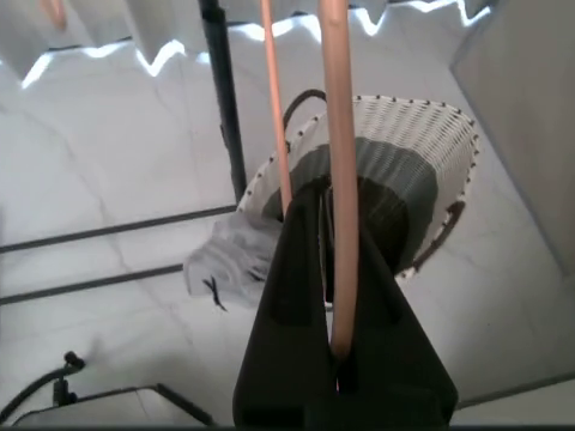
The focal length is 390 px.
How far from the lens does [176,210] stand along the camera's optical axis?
1.13 meters

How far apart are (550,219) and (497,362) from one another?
1.451ft

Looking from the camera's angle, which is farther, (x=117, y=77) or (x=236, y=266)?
(x=117, y=77)

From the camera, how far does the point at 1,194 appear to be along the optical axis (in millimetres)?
1111

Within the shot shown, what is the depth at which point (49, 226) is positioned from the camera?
1089mm

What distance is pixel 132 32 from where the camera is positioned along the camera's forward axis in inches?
45.74

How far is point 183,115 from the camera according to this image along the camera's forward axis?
4.045ft

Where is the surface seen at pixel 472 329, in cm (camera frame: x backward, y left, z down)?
(-105.7, -50.6, 31.4)

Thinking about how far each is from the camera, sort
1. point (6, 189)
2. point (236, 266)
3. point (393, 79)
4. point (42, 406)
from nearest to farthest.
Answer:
point (236, 266), point (42, 406), point (6, 189), point (393, 79)

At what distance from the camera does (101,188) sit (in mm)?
1135

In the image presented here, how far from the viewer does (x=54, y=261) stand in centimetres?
105.1

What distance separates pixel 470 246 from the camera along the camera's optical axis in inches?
44.64

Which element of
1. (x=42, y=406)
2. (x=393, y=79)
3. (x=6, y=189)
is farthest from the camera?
(x=393, y=79)

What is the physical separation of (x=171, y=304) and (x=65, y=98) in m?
0.76

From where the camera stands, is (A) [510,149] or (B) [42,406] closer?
(B) [42,406]

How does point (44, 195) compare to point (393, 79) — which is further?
point (393, 79)

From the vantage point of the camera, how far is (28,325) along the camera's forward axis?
0.99 metres

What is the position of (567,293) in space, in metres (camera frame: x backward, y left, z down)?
(-1.106, -0.805, 0.226)

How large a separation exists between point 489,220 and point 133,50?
1271 mm

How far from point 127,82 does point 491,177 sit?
121.0cm

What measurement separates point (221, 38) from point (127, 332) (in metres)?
0.83

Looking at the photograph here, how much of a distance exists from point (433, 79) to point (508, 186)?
45.2 centimetres

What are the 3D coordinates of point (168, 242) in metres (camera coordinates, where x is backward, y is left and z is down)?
(-1.089, 0.336, 0.076)
